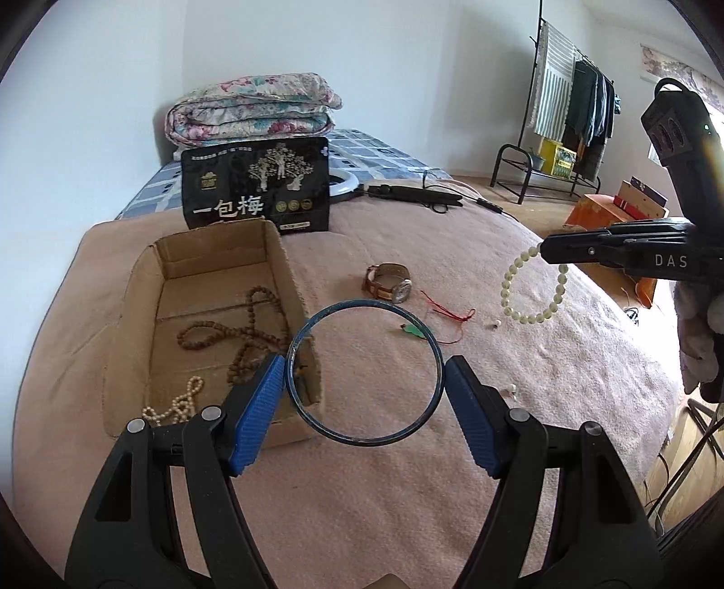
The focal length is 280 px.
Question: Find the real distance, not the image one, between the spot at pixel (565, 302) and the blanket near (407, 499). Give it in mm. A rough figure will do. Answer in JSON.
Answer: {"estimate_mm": 371}

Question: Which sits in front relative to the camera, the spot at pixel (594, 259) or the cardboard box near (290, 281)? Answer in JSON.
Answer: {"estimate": "spot at pixel (594, 259)"}

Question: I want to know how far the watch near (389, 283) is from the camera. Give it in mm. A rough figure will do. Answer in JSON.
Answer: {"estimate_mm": 350}

